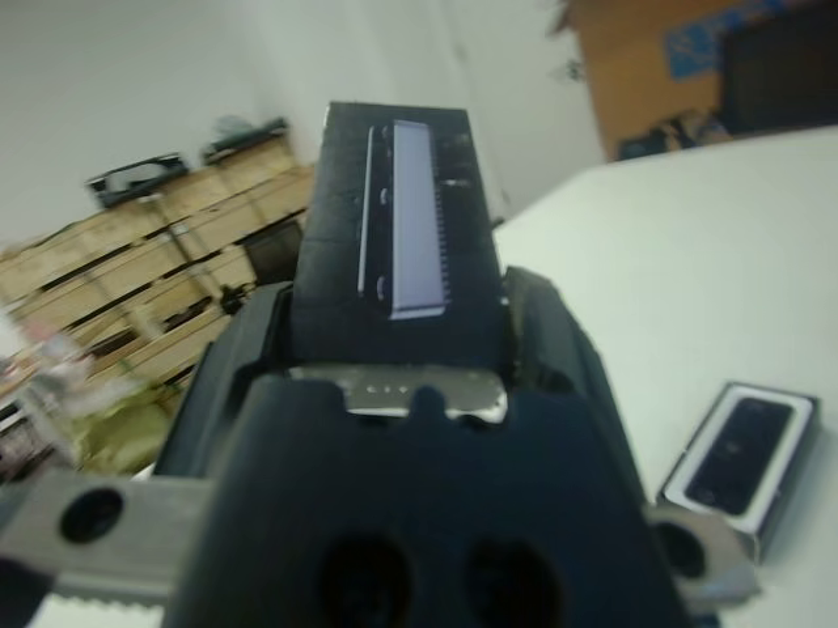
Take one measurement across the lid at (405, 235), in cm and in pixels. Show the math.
Physical size ≈ 5.1 cm
Edges: (305, 231), (491, 240)
Size in the image = √((491 - 305)² + (240 - 231)²) = 186 px
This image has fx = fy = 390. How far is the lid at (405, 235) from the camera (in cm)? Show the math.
Depth = focal length × physical size / size in the image = 390 × 5.1 / 186 = 10.7 cm
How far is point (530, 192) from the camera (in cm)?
249.0
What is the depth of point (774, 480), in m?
0.187
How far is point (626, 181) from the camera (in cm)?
74.4
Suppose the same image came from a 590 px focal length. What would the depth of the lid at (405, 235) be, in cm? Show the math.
Depth = focal length × physical size / size in the image = 590 × 5.1 / 186 = 16.2 cm
